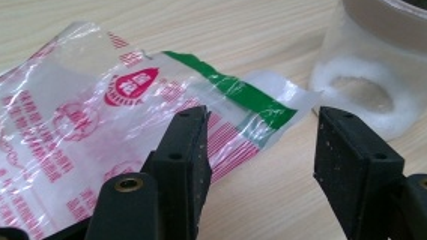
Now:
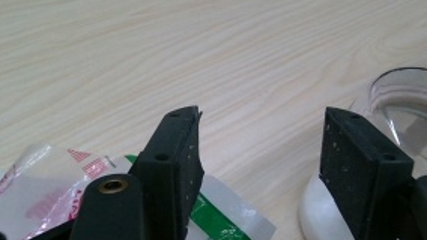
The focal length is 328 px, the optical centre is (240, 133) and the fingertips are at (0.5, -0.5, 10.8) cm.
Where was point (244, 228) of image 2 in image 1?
[285, 104]
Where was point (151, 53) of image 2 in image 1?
out of view
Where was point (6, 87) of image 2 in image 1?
[39, 12]
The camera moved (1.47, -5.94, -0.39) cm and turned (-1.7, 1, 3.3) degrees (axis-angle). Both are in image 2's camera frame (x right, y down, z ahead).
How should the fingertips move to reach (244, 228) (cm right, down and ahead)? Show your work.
Same point in image 1: (285, 104)
Lens distortion: small
Corrected for the turn = (285, 104) rotated by (1.7, -1, -3.3) degrees = (277, 92)
Parallax in y = 92 − 228 = -136 px
Pixels from centre = 92 − 133 = -41 px
Depth = (focal length × move down − pixels from centre × move ahead) / parallax = (328 × (-5.94) − (-41) × (-0.39)) / (-136) = (-1948.32 − 15.99) / (-136) = -1964.31 / (-136) = 14.4 cm
Right of the camera = (x − centre x) × depth / focal length = (244 − 240) × 14.4 / 328 = 0.2 cm
Down from the camera = (y − centre y) × depth / focal length = (228 − 133) × 14.4 / 328 = 4.2 cm
From the fingertips = (right, down, depth) − fingertips = (0.2, 4.2, 14.4) − (0.5, -0.5, 10.8) = (-0.3, 4.7, 3.6) cm
If I closed now, would that point be between the fingertips? no
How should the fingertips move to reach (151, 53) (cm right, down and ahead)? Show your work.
Same point in image 1: out of view, so can't triangulate
Depth by eye ≈ 30.4 cm
Right of the camera = (x − centre x) × depth / focal length = (151 − 240) × 30.4 / 328 = -8.2 cm
Down from the camera = (y − centre y) × depth / focal length = (53 − 133) × 30.4 / 328 = -7.4 cm
From the fingertips = (right, down, depth) − fingertips = (-8.2, -7.4, 30.4) − (0.5, -0.5, 10.8) = (-8.7, -6.9, 19.6) cm
If I closed now, would that point be between the fingertips? no
